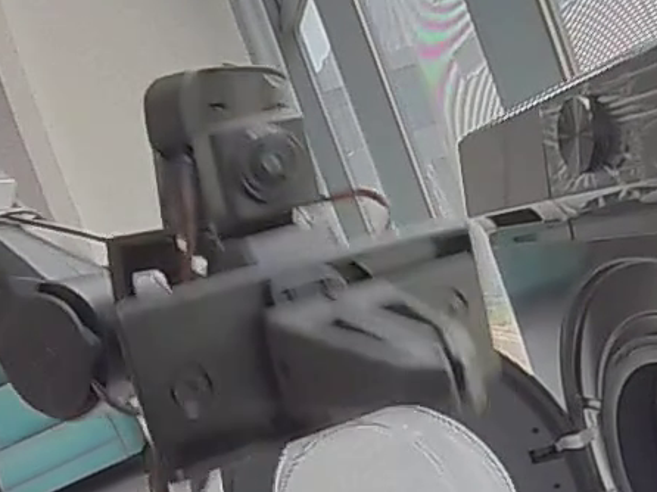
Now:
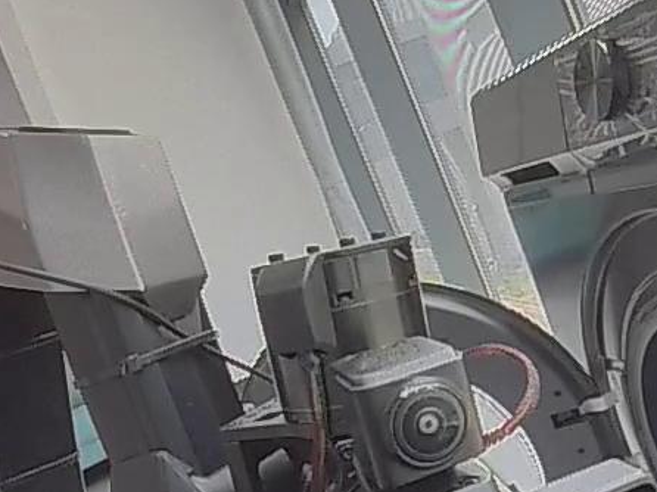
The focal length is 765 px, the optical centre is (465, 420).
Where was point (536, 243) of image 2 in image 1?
[518, 280]
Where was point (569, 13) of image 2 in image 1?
[557, 51]
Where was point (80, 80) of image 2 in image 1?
[72, 97]
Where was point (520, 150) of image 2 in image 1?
[505, 195]
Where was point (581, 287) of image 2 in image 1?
[559, 328]
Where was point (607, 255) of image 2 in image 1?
[585, 299]
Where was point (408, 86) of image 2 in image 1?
[397, 114]
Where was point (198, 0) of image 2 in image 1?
[192, 23]
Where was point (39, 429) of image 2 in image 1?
moved
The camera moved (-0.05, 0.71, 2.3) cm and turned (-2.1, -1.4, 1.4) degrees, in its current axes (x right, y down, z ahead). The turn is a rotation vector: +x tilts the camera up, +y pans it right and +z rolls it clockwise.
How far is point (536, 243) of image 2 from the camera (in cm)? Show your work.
Same point in image 1: (518, 280)
Lens distortion: small
Corrected for the turn = (518, 280) rotated by (2.1, 1.4, -1.4) degrees = (533, 249)
Disparity in y = 249 − 243 = 6 px, too small to triangulate
Depth ≈ 76.6 cm
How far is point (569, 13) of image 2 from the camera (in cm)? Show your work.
Same point in image 1: (557, 51)
Lens distortion: too large to triangulate
Depth ≈ 154.4 cm
